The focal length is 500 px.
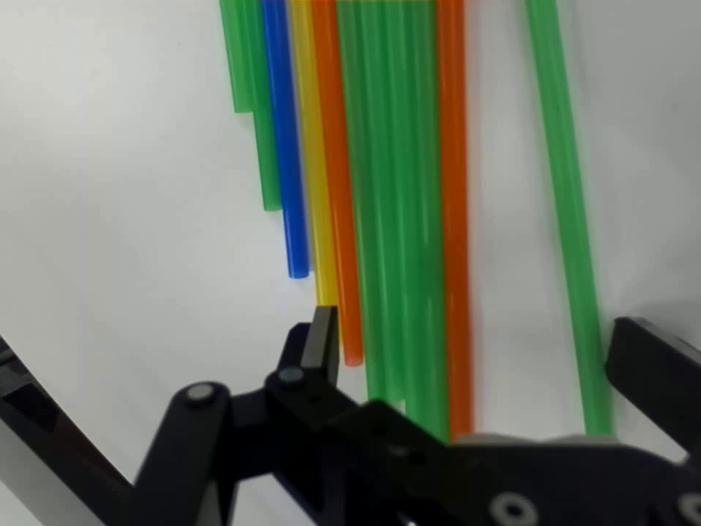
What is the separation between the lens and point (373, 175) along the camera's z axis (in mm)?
164

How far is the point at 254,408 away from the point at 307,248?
0.085 meters

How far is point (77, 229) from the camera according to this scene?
254 mm

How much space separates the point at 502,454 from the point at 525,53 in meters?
0.105

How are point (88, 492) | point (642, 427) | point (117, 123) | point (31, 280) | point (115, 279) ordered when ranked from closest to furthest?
point (642, 427), point (117, 123), point (115, 279), point (31, 280), point (88, 492)

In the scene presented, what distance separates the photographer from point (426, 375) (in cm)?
18.0

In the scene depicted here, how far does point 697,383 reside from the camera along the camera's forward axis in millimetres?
114

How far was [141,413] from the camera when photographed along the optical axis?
11.10 inches

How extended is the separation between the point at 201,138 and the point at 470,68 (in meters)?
0.108

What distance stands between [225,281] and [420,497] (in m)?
0.160

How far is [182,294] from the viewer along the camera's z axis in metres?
0.233

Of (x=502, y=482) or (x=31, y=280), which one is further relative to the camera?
(x=31, y=280)

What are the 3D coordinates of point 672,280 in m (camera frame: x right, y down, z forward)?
(0.089, 0.005, 0.135)

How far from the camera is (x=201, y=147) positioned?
19.9 cm

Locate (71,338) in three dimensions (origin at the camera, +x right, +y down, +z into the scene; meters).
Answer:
(-0.158, 0.043, 0.291)

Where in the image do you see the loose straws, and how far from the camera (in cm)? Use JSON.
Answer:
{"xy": [399, 205], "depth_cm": 16.4}

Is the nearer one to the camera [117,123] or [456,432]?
[456,432]

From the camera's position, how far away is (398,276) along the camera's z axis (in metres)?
0.173
